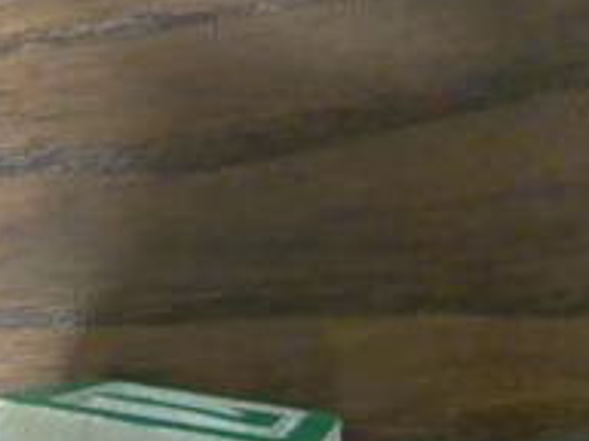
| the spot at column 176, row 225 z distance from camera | 0.12 m. |
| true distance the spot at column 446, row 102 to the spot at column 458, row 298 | 0.02 m. |
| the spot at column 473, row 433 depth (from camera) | 0.11 m. |
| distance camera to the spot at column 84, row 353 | 0.12 m. |
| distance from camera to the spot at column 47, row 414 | 0.09 m. |
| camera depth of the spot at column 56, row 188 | 0.12 m. |
